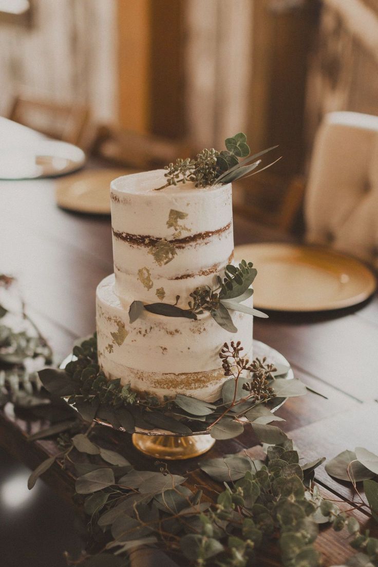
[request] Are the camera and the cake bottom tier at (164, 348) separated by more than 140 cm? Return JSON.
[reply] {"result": false}
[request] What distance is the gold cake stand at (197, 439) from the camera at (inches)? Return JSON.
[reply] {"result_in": 46.0}
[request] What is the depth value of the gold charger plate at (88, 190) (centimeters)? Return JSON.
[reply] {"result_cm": 230.1}
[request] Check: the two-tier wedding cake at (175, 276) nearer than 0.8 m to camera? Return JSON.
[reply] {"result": false}
